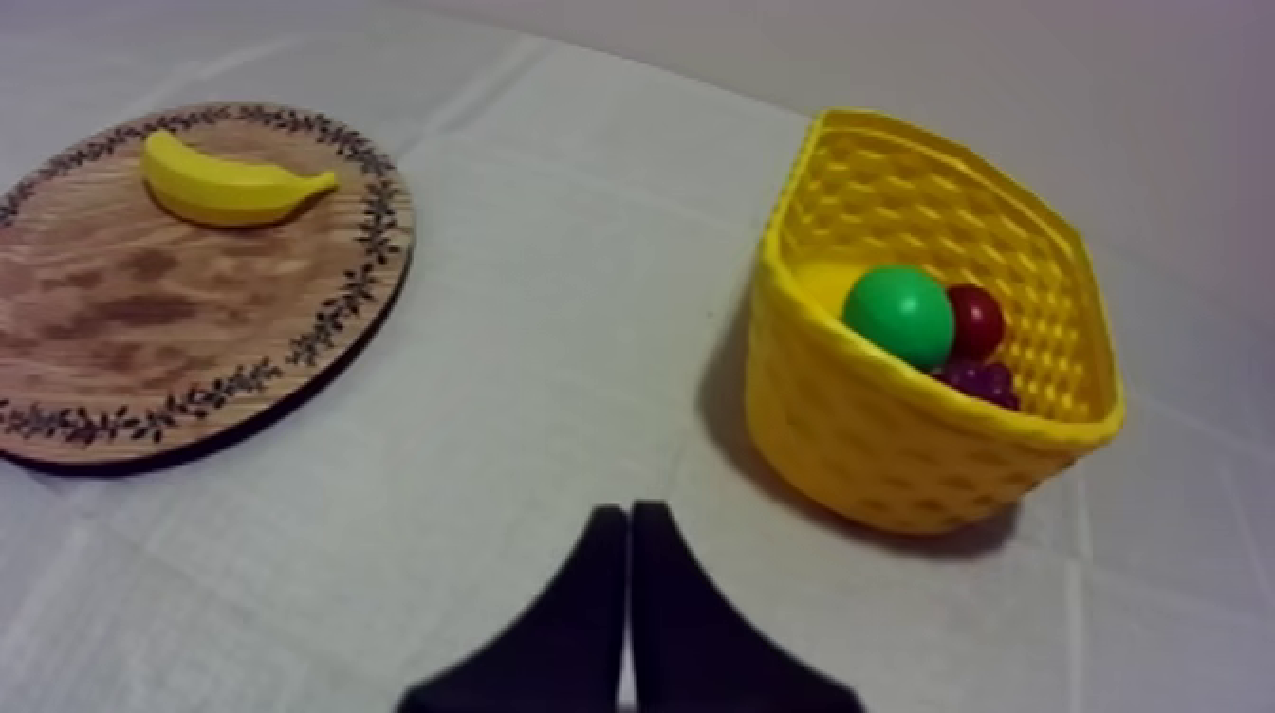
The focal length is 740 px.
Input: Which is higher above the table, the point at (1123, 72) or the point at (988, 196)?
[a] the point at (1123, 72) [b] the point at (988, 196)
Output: a
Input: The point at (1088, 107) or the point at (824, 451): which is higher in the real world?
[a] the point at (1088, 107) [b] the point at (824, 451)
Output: a
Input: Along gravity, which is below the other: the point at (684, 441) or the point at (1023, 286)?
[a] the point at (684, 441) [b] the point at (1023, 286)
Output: a
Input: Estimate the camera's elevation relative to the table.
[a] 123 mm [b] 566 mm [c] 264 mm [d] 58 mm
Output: c
